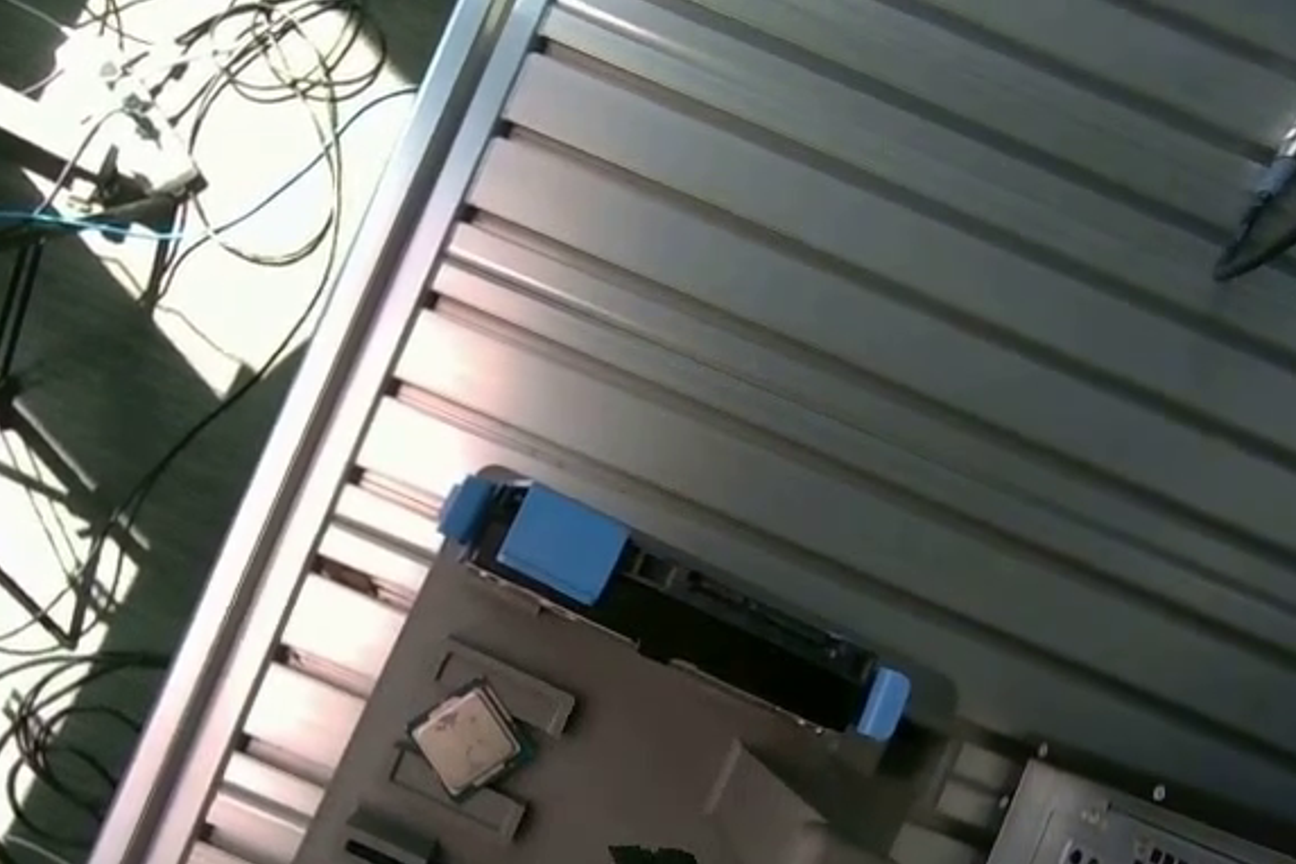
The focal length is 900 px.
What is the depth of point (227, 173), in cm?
122.1
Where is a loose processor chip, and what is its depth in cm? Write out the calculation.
Pixel: (462, 738)
Opposite edges: (430, 764), (507, 713)
Size in the image = sqrt((507 - 430)^2 + (764 - 713)^2) = 92 px
True size ≈ 3.6 cm
Depth = focal length * true size / size in the image = 900 * 3.6 / 92 = 35.2 cm
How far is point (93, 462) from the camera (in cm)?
120.7
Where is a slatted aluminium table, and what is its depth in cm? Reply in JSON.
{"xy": [880, 261], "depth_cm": 37.8}
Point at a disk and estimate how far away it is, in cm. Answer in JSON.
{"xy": [690, 620], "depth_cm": 21.6}
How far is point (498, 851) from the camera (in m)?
0.359
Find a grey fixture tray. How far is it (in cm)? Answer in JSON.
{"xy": [609, 781], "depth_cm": 36.1}
